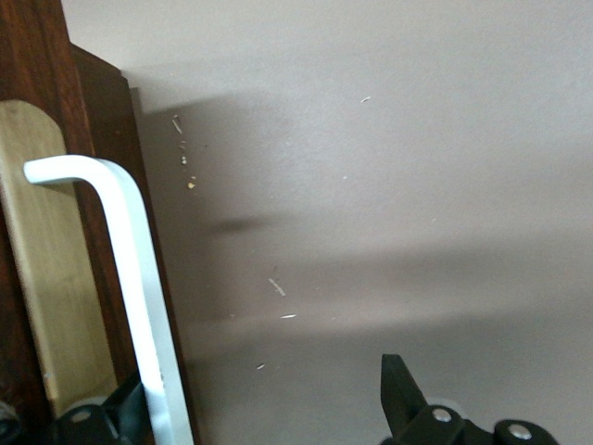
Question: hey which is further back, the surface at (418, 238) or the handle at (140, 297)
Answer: the surface at (418, 238)

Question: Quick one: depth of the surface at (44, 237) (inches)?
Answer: about 5.0 inches

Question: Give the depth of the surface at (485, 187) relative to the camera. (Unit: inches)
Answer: about 9.6 inches

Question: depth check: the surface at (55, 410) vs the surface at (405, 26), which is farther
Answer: the surface at (405, 26)

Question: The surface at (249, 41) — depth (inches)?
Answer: about 10.0 inches

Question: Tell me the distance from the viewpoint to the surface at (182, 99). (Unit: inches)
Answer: about 10.4 inches

